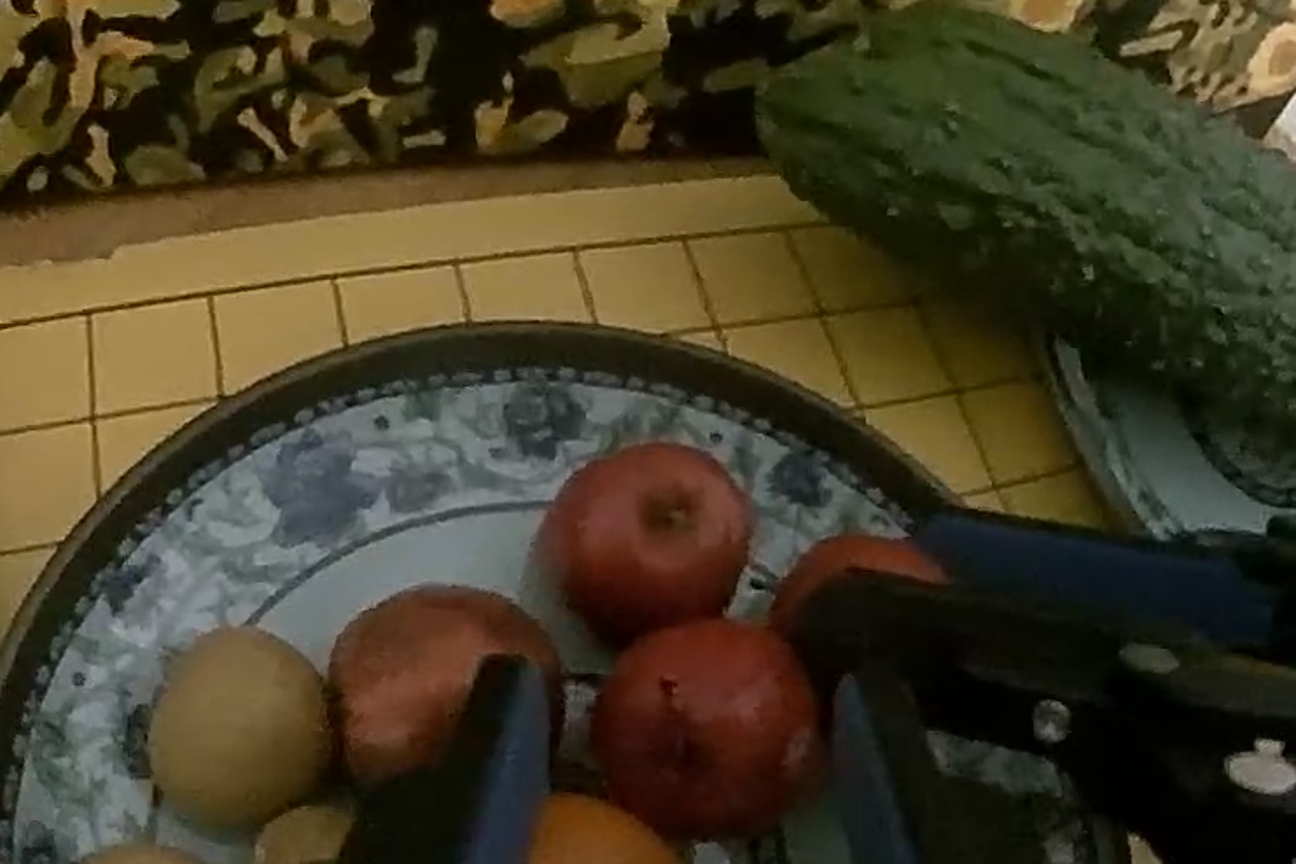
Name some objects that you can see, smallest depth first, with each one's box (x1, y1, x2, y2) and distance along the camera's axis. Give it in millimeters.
brown potato: [149, 626, 334, 833]; 125 mm
red apple: [329, 584, 563, 785]; 128 mm
red apple: [591, 617, 826, 838]; 130 mm
red apple: [535, 442, 752, 644]; 149 mm

